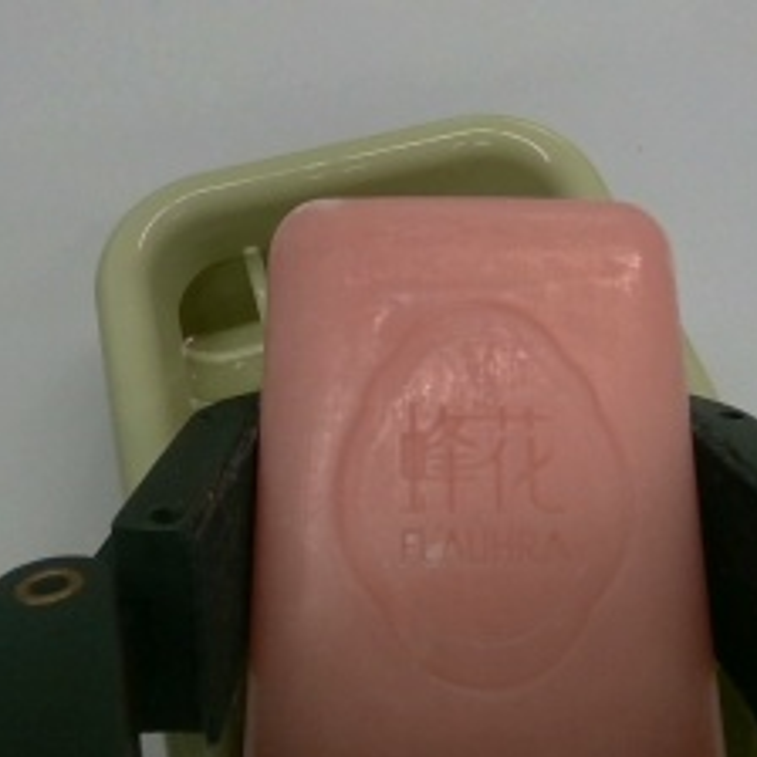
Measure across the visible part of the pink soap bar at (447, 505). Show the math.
Real size ≈ 4.6 cm
Opposite edges: (261, 505), (694, 505)
Size in pixels = 694 − 261 = 433 px
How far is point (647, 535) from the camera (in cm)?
7.5
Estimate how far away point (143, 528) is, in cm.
6.7
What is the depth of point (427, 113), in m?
0.169
